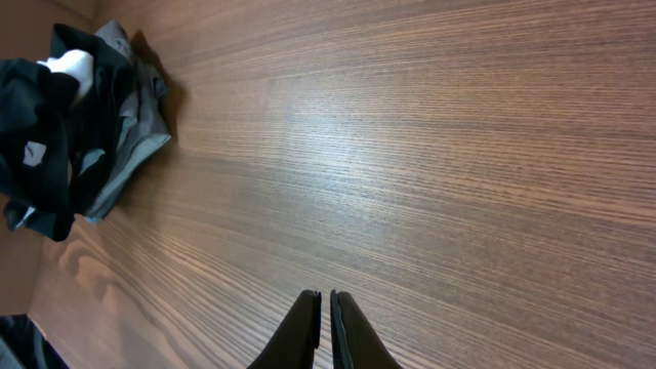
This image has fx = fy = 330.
<question>What's the z-distance of point 52,156 from the camera (cm)?</question>
<answer>Around 42.9 cm.</answer>
<question>Quick one: depth of point 561,177 (cm)?</question>
<answer>21.8 cm, roughly.</answer>
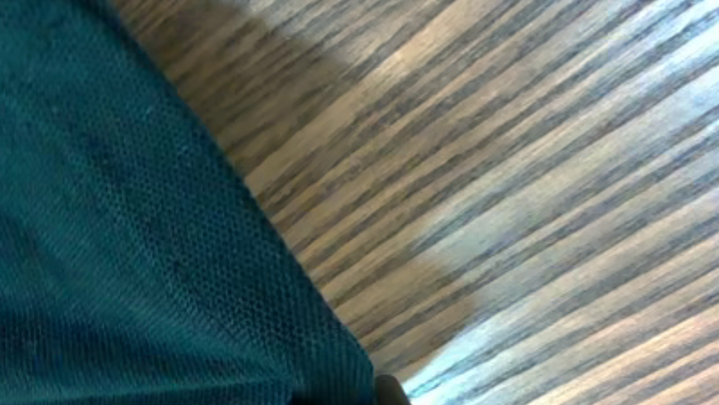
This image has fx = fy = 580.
<question>What's the z-distance of point 217,113 from the camera (cm)?</question>
<answer>Around 9.5 cm.</answer>
<question>Quick one: depth of point 452,137 (cm)?</question>
<answer>9.5 cm, roughly.</answer>
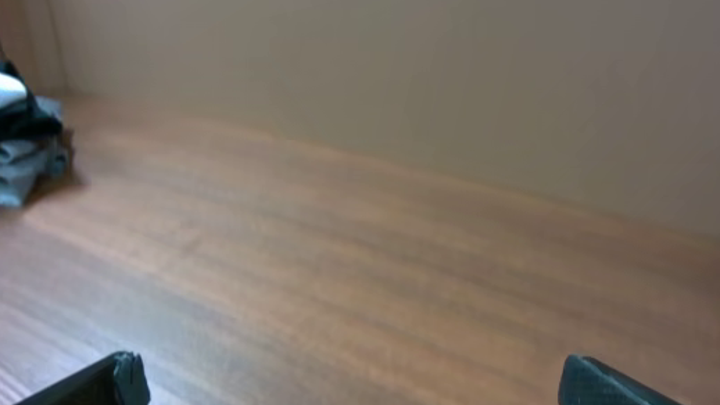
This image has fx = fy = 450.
<question>What's the z-distance of point 54,330 from the camera (cm)?</question>
<answer>Around 33.9 cm.</answer>
<question>Quick one: depth of point 197,232 (cm)?</question>
<answer>47.6 cm, roughly.</answer>
